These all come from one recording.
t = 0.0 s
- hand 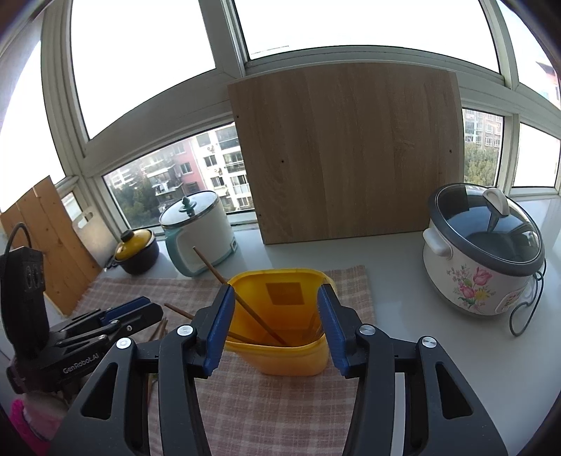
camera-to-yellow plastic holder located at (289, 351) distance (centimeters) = 18.6
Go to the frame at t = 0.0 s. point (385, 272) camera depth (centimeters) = 39.9
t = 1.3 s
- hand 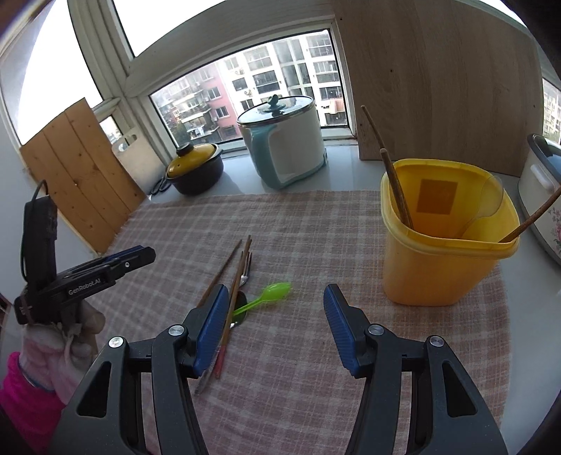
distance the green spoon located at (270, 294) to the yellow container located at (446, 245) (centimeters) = 21.3
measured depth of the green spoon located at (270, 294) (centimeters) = 27.2
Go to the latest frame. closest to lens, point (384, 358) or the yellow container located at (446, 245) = point (384, 358)
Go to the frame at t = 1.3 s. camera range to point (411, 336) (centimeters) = 19.5
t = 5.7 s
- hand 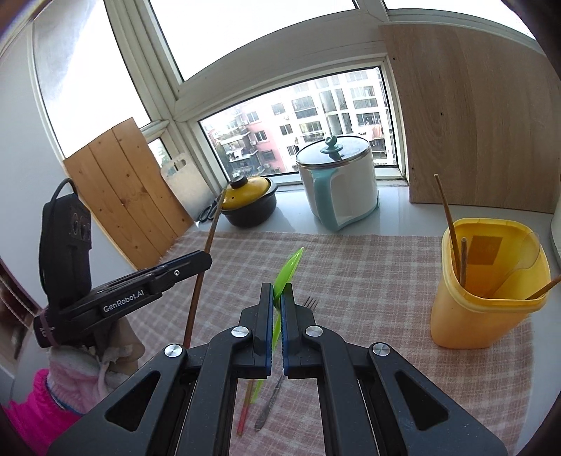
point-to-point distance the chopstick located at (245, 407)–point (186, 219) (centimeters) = 62.9
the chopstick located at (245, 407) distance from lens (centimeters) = 23.2
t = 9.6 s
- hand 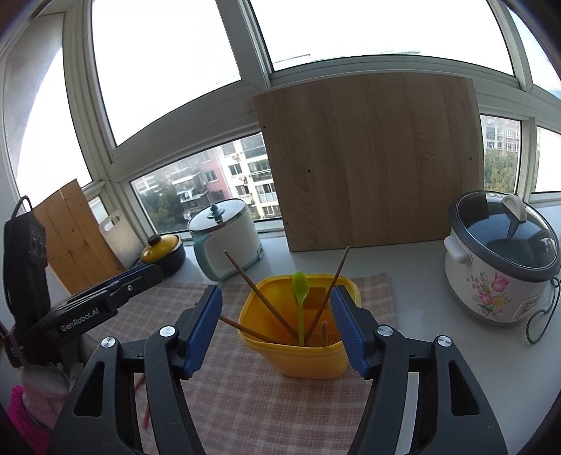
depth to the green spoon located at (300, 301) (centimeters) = 28.7
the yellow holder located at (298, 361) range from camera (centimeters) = 22.0
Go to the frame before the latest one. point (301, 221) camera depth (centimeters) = 52.5
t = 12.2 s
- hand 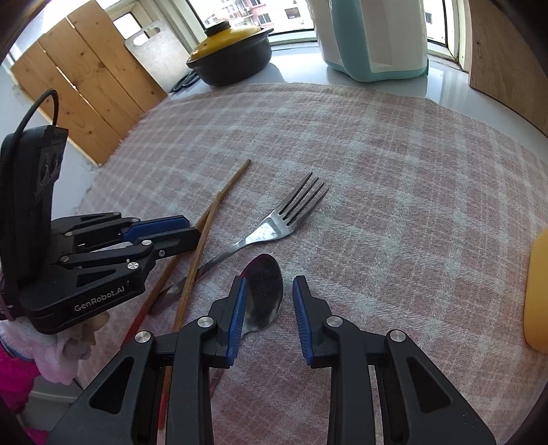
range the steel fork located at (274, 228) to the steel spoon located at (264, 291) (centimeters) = 4.6
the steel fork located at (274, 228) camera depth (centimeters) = 14.8
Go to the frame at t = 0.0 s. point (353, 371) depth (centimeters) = 6.6
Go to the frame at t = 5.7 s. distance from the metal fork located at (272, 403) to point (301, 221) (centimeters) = 40.2
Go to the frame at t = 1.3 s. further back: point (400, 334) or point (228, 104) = point (228, 104)
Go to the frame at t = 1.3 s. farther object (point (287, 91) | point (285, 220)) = point (287, 91)
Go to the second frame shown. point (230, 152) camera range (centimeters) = 65.5
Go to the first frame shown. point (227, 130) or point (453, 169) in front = point (453, 169)
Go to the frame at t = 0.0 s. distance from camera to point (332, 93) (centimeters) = 36.5
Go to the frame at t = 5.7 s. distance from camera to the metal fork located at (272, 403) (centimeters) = 22.9
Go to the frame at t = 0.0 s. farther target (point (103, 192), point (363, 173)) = point (103, 192)
